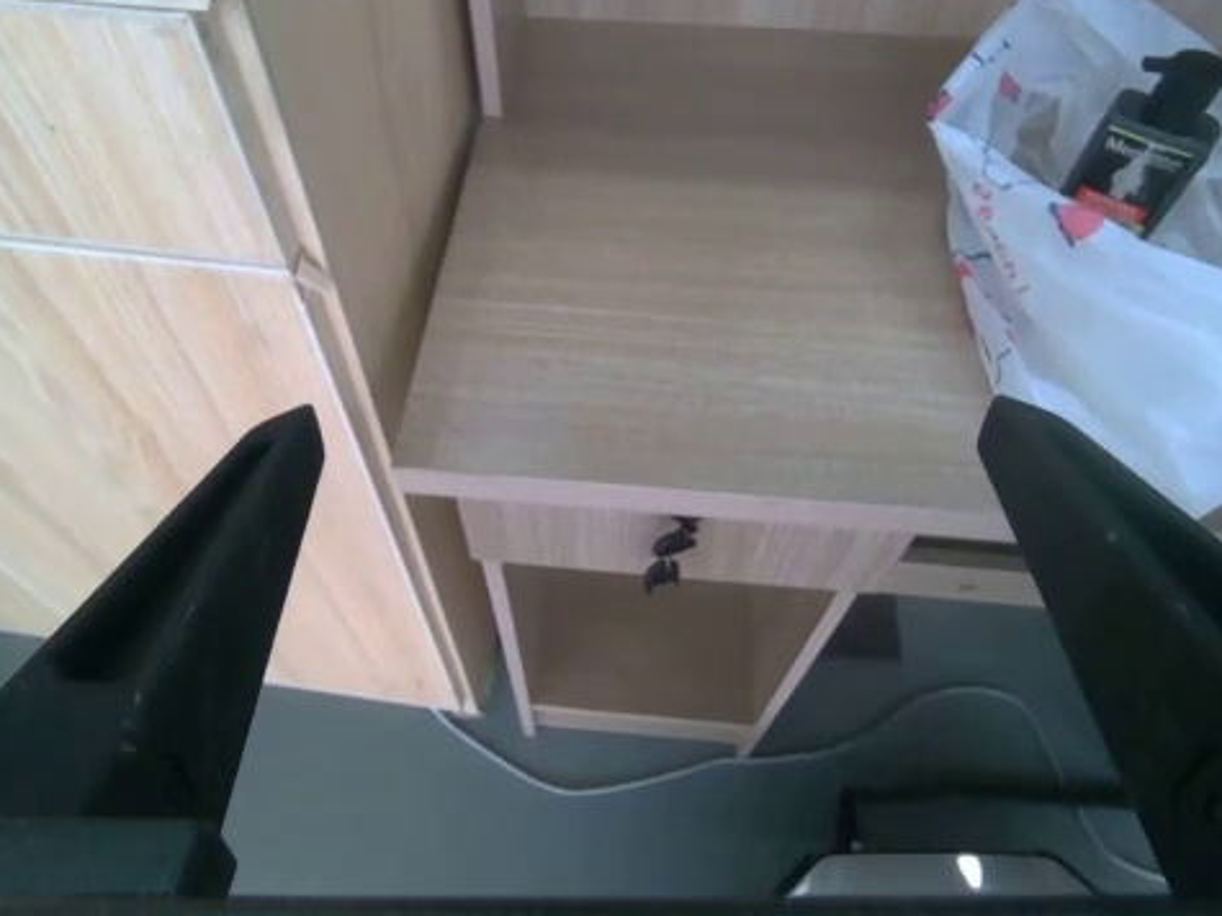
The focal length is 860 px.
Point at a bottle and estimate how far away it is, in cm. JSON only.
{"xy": [1153, 140], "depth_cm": 48.7}
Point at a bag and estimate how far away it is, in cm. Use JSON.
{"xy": [1143, 340], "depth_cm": 41.9}
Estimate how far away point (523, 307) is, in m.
0.544
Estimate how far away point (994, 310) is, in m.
0.502
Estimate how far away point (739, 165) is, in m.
0.617
